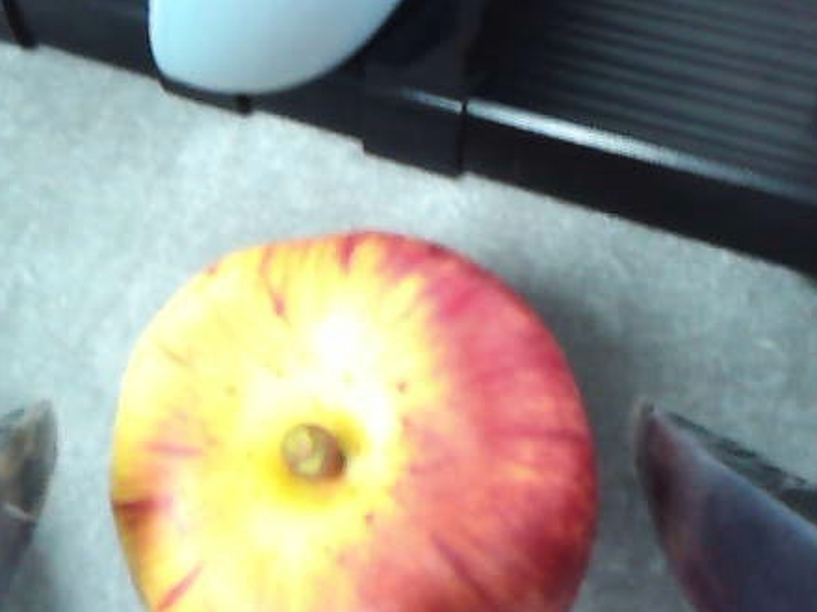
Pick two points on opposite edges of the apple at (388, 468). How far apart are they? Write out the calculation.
Actual span ≈ 6.3 cm
Edge pixels: (109, 474), (592, 464)
Span in the image = √((592 − 109)² + (474 − 464)²) = 483 px
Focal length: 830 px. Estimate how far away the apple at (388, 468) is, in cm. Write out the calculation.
Depth = focal length × actual span / span in the image = 830 × 6.3 / 483 = 10.8 cm
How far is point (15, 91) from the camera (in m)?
0.222
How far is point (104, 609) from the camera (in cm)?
16.2
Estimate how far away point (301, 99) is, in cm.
19.6
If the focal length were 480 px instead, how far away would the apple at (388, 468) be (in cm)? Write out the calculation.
Depth = focal length × actual span / span in the image = 480 × 6.3 / 483 = 6.3 cm
